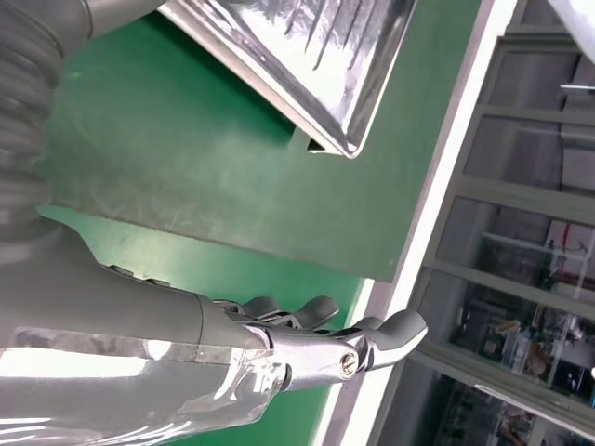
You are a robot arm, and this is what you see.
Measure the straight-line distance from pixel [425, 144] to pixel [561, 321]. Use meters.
Roughly 2.141 meters.
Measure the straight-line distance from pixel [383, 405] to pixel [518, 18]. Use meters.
Roughly 2.731 meters.
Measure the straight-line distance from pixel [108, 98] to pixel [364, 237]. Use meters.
Roughly 0.423 meters.
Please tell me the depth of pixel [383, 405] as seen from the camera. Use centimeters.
I'd estimate 238.1 centimeters.
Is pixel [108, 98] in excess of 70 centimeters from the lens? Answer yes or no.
No
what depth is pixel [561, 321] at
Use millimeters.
That's 2224 millimeters.
